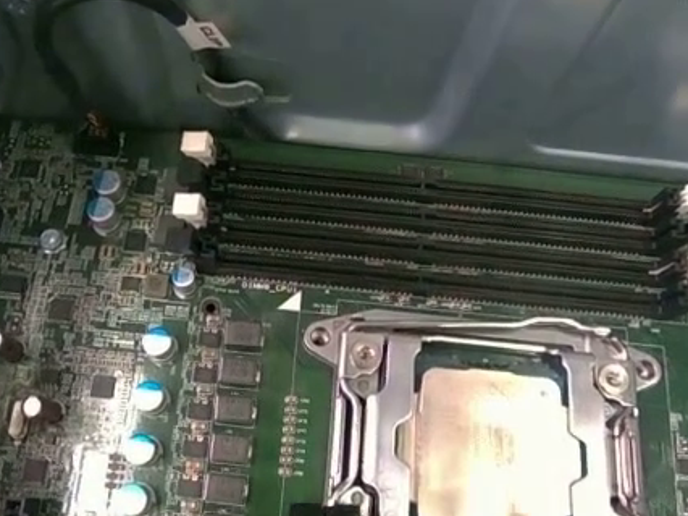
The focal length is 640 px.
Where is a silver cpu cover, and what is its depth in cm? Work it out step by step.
Pixel: (485, 450)
Endpoints: (329, 454), (640, 469)
Apparent span = √((640 - 329)² + (469 - 454)²) = 311 px
True span ≈ 8.3 cm
Distance from the camera = focal length × true span / apparent span = 640 × 8.3 / 311 = 17.1 cm
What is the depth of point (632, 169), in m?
0.200
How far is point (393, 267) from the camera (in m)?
0.190
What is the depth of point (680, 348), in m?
0.186
